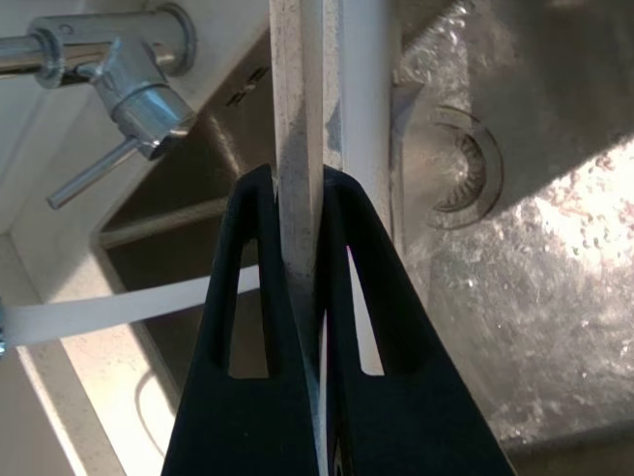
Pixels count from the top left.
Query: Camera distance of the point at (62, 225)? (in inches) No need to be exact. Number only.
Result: 26
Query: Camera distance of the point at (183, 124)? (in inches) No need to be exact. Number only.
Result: 16
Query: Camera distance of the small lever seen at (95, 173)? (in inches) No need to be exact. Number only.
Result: 21
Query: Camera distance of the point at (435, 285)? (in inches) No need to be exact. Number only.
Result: 23
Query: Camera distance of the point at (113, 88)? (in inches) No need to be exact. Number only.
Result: 16
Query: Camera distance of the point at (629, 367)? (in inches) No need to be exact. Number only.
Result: 20
